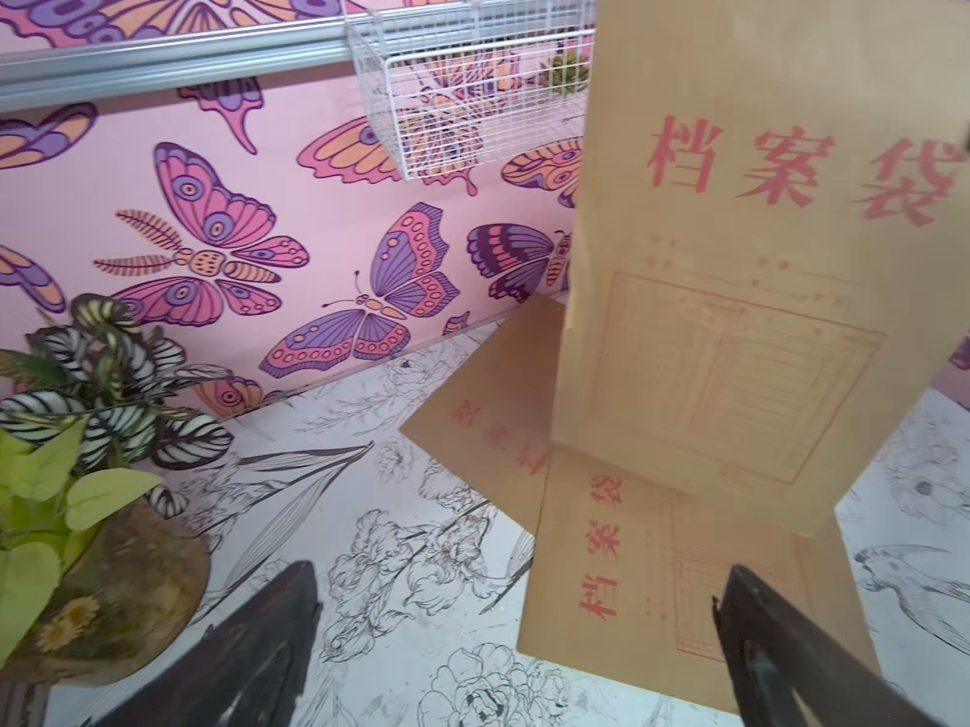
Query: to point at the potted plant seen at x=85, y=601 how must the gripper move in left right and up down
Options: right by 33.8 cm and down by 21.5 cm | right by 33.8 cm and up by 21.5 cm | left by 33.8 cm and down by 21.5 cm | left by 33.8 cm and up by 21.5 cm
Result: left by 33.8 cm and down by 21.5 cm
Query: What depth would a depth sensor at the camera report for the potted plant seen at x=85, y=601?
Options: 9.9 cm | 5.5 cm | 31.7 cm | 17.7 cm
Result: 31.7 cm
